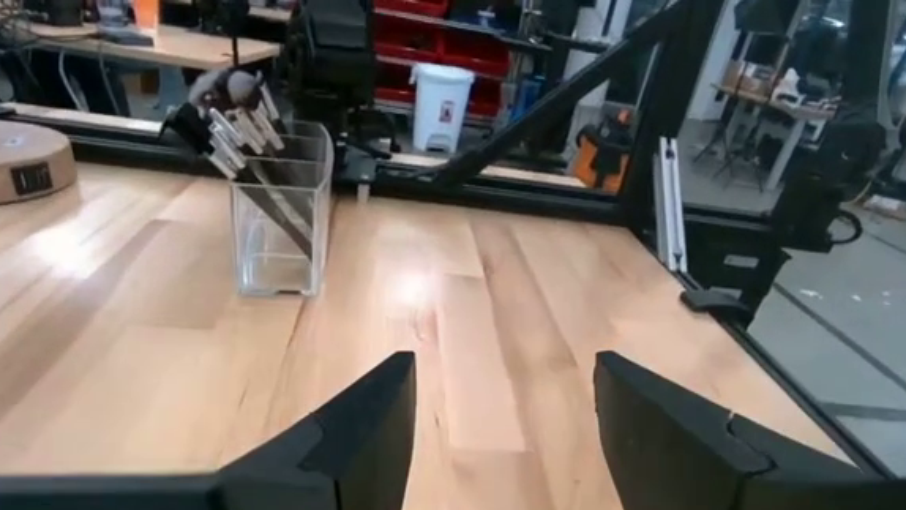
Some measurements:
Q: How far must I translate sideways so my jaws align with the holder seen at (x=281, y=213), in millimeters? A rough figure will do. Say it as you would aloud.
A: left: one hundred thirty millimetres
Q: tcp to the brushes seen at (x=235, y=136) along the approach axis, how far
(Unit: millimeters) A rough figure will do. Say it as you would aloud.
A: two hundred sixteen millimetres
Q: Looking through the wrist camera, do I go up or down to face the brushes seen at (x=235, y=136) head-on?
A: up
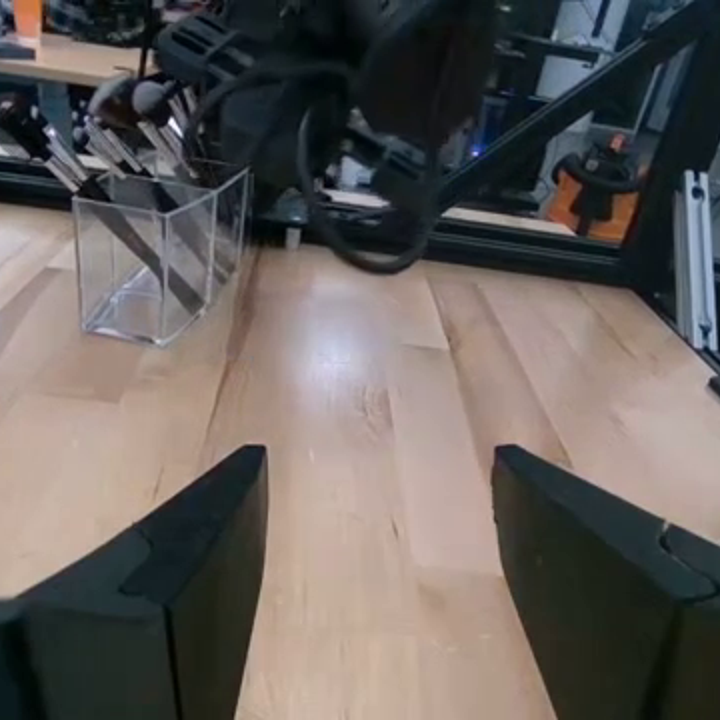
Q: How far must I translate sideways so my jaws align with the brushes seen at (x=165, y=147), in millimeters? A rough figure will do. Say it as you would aloud.
A: left: one hundred five millimetres
Q: tcp to the brushes seen at (x=165, y=147) along the approach axis, how far
(Unit: millimeters) A rough figure will do. Say it as you would aloud.
A: three hundred six millimetres
Q: Looking through the wrist camera, do I go up or down to face the brushes seen at (x=165, y=147) head-on?
A: up
